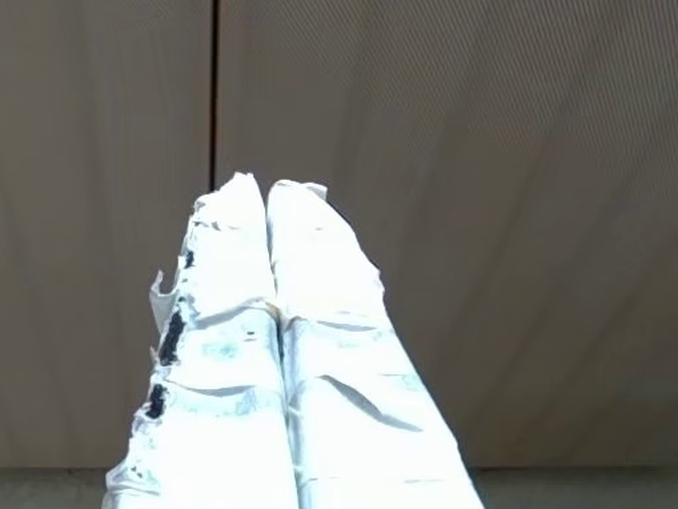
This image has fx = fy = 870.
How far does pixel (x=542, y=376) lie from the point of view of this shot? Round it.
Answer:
That's 24 inches.
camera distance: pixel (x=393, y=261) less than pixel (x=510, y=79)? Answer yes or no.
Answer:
No.
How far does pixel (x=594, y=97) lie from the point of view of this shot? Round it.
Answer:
Somewhere near 15 inches.
